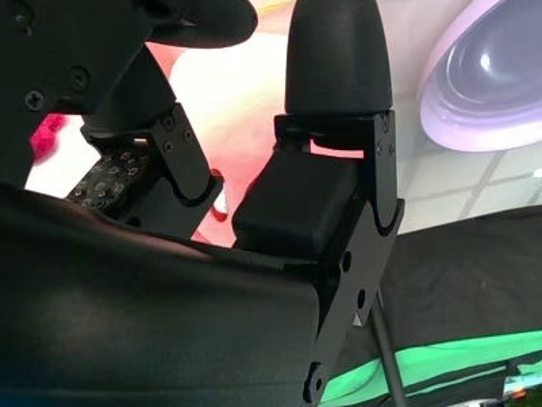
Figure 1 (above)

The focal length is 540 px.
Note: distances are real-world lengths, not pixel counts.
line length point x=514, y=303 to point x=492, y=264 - 7.6cm
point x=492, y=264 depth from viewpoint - 92.8cm
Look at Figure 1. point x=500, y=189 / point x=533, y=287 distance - 47.8cm
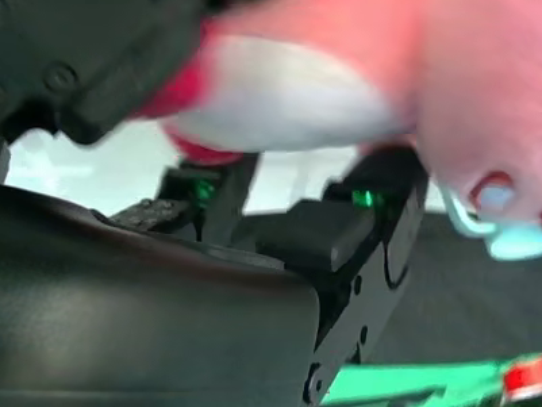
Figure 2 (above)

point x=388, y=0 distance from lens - 10.0cm
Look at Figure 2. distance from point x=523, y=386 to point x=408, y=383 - 19.4cm
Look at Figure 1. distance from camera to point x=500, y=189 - 53.6cm
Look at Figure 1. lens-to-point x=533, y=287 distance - 92.1cm
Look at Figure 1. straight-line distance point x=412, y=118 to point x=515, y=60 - 8.1cm
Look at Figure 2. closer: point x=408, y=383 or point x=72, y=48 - Point x=72, y=48
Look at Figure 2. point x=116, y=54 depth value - 7.7cm
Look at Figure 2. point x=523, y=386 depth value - 87.0cm
